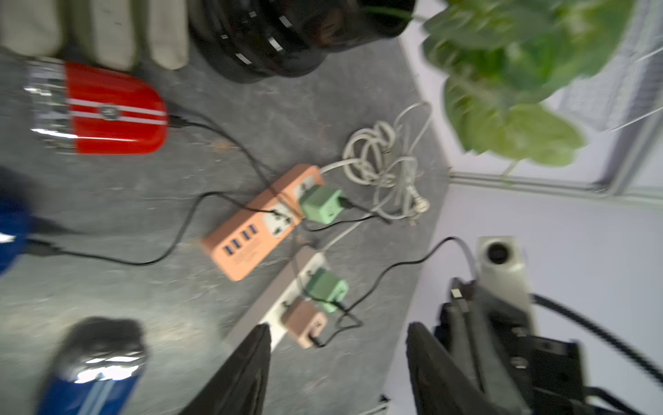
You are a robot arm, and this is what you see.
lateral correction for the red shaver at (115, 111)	left
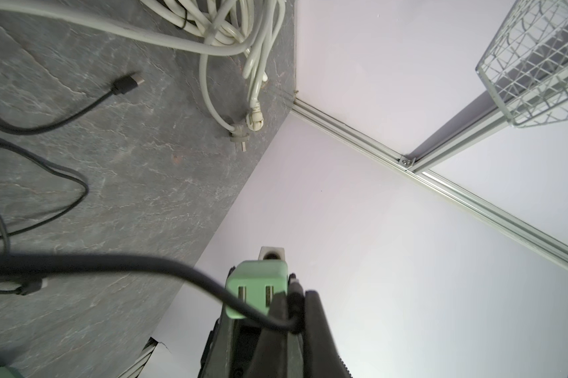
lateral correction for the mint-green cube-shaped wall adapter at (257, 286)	left
